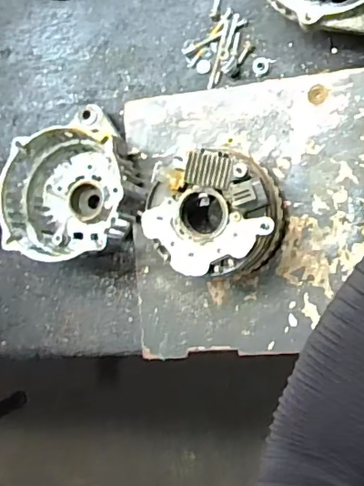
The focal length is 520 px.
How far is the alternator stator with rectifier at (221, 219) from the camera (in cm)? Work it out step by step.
Edges: (140, 215), (286, 215)
Real span ≈ 13.5 cm
Span in the image = 286 − 140 = 146 px
Distance from the camera = focal length × real span ÷ span in the image = 520 × 13.5 ÷ 146 = 48.1 cm
